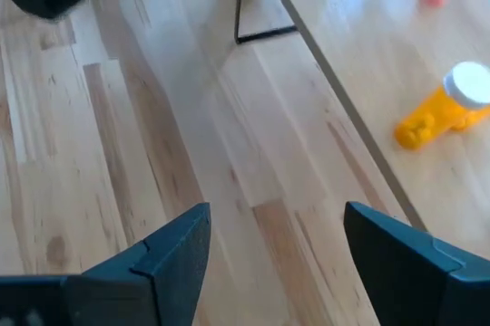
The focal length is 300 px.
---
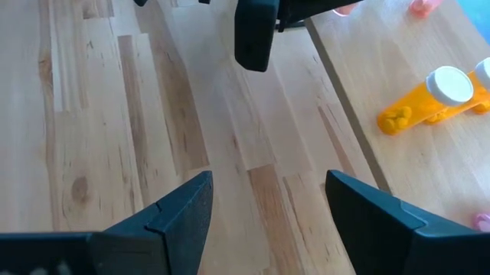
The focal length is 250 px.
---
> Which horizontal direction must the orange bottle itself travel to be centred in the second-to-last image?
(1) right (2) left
(2)
